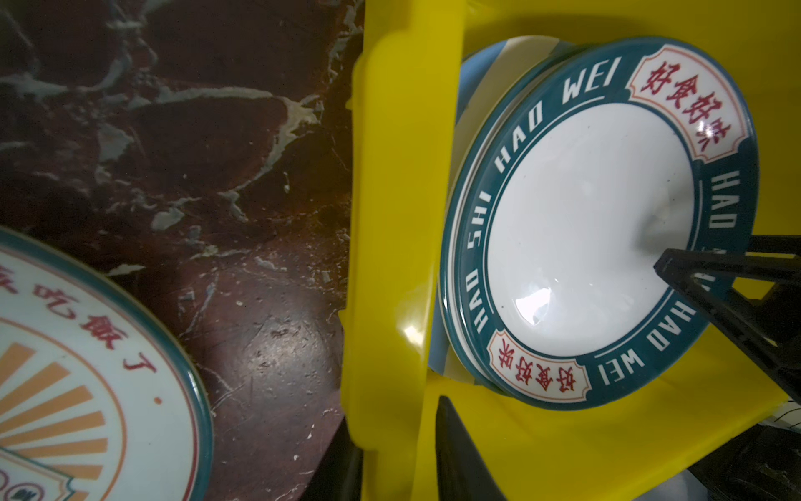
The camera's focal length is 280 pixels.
By how much, and which way, is the plate at (610, 169) off to the side of the gripper?
A: left by 4.9 inches
B: right by 4.9 inches
B: right by 4.9 inches

By how much, and which way, is the shallow yellow plastic bin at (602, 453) off to the side of the gripper?
A: right by 4.4 inches
B: left by 4.4 inches
A: right by 4.4 inches

After a 2 inches push forward along its pointing axis, is the end effector still shy of the shallow yellow plastic bin?
A: Yes
B: No
B: No

Checking: how far is the plate at (610, 169) from my camera right now?
A: 11.1 inches
B: 6.4 inches
B: 6.4 inches

State the up/down offset of the plate at (610, 169) from the gripper's pointing line in the gripper's own frame.
A: down by 2.1 inches
B: up by 2.1 inches
B: up by 2.1 inches

up/down in my cam frame to face the shallow yellow plastic bin
A: up
B: down
B: down

